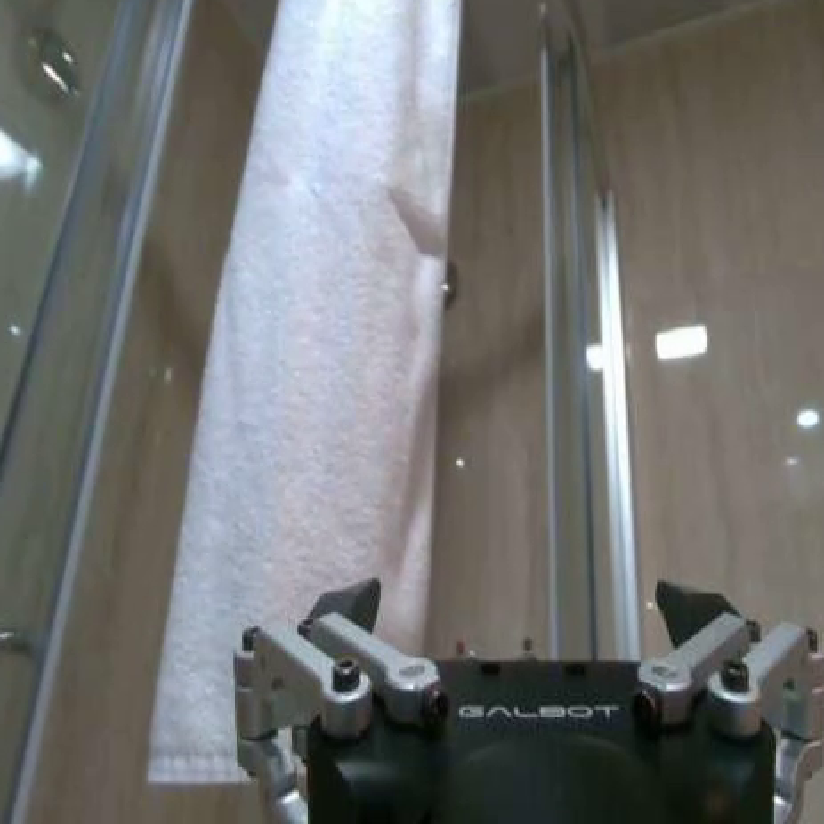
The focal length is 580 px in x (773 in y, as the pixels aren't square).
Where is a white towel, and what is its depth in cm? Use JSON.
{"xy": [312, 458], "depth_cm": 41.8}
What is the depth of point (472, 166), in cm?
152.1
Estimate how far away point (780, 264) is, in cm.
116.4
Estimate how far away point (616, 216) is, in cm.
132.1
